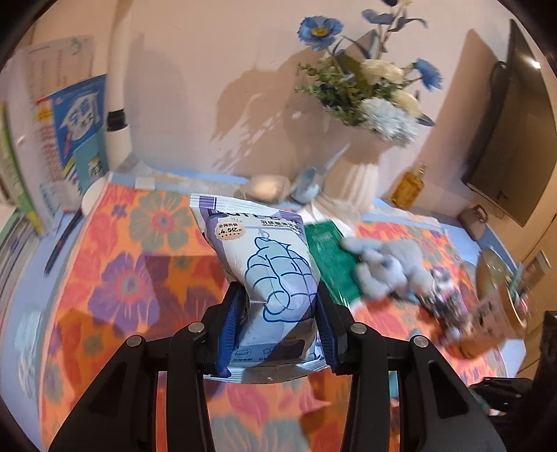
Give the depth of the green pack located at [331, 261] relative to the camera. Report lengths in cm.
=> 26.6
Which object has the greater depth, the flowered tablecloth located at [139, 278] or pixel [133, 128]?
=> pixel [133, 128]
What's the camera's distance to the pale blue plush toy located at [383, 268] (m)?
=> 0.246
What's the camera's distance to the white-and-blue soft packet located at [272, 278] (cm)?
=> 9.9
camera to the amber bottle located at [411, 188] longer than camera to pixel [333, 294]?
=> Yes.
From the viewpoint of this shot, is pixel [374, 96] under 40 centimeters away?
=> Yes.
